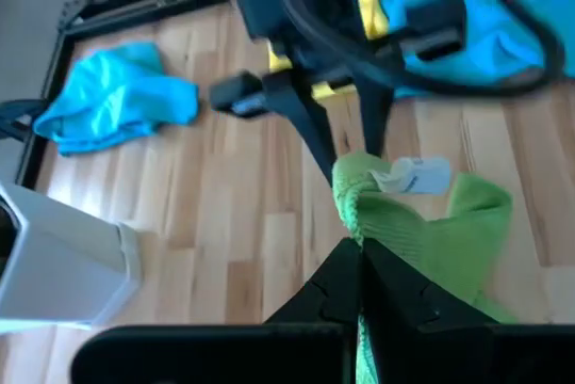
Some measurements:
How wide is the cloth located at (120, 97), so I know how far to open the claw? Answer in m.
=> 0.131
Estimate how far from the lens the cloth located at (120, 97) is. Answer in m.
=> 0.458
